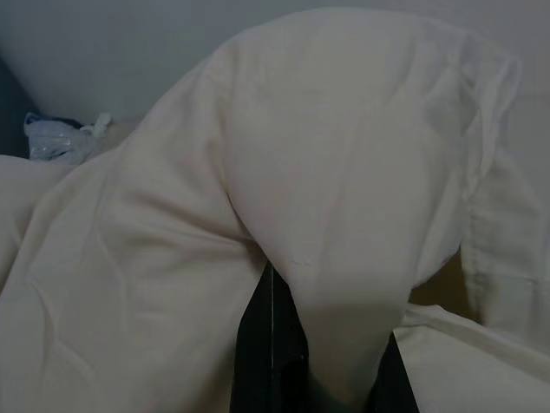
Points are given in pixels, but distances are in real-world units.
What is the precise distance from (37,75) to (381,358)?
1.154 meters

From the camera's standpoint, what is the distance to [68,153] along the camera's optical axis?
926 mm

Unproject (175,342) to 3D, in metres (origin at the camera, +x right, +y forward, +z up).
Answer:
(-0.024, 0.086, -0.033)

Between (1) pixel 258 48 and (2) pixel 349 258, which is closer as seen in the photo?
(2) pixel 349 258

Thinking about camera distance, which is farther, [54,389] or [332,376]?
[54,389]

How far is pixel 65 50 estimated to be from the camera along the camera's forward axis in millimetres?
869

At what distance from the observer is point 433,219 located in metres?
0.073

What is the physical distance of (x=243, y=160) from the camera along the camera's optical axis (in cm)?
9.7

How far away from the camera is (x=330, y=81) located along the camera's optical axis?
10.4 centimetres

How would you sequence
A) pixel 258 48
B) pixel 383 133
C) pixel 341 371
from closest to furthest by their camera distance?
pixel 341 371 → pixel 383 133 → pixel 258 48

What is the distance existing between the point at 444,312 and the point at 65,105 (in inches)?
44.31

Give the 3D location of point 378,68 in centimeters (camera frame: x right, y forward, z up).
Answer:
(3.1, 10.4, 4.0)

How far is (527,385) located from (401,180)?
69mm

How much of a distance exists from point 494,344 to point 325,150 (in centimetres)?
7.3

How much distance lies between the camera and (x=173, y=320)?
91 millimetres

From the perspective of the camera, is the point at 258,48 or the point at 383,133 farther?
the point at 258,48

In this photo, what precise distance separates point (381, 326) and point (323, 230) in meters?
0.021

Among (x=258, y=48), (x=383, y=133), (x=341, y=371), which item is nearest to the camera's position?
(x=341, y=371)

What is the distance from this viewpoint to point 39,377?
96mm

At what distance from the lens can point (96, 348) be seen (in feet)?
0.313

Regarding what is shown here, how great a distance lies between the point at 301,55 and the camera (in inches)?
4.26

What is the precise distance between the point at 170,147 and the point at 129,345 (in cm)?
6.0

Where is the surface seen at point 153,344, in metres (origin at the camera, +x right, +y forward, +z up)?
(-0.030, 0.088, -0.034)
